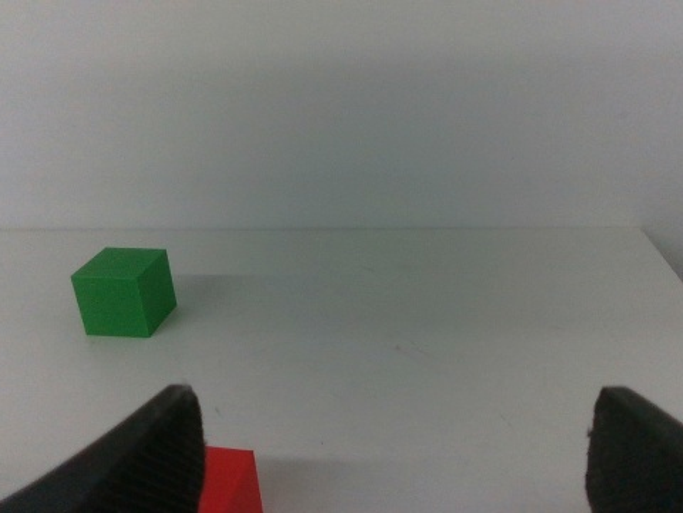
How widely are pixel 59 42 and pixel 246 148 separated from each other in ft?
0.644

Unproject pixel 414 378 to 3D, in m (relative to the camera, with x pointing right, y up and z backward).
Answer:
(0.050, -0.083, -0.435)

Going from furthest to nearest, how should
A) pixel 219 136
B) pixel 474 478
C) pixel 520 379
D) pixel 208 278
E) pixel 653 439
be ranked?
pixel 219 136 > pixel 208 278 > pixel 520 379 > pixel 474 478 > pixel 653 439

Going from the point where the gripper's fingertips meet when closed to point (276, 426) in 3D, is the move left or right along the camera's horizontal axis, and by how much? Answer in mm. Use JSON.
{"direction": "left", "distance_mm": 51}

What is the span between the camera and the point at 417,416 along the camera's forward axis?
0.398 metres

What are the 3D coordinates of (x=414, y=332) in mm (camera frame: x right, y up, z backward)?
(56, -58, -487)

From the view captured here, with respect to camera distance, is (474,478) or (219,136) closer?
(474,478)

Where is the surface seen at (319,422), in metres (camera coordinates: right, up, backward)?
(-0.014, -0.102, -0.399)

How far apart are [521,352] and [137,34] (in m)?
0.443

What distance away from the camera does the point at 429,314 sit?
0.509 metres

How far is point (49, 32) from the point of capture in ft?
2.010

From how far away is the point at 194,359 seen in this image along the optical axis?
18.38 inches

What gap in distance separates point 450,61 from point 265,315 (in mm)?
287

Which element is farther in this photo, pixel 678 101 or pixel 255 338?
pixel 678 101

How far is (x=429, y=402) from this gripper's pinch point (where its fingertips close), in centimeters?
30.2

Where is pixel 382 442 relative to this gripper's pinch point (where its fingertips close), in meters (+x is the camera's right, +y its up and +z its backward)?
(0.013, -0.078, -0.261)

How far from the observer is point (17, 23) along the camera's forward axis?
0.612 metres

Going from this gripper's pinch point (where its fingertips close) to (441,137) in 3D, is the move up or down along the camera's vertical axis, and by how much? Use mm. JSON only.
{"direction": "up", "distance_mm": 147}

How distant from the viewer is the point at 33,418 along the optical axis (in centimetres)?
41.5

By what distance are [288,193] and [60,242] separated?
23.5cm

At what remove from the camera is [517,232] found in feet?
2.104

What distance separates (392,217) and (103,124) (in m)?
0.302

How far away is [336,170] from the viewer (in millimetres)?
648

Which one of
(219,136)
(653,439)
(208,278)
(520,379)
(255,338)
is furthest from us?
(219,136)

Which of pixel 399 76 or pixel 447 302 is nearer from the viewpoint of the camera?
pixel 447 302

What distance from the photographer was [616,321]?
0.487 m

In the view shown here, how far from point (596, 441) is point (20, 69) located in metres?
0.663
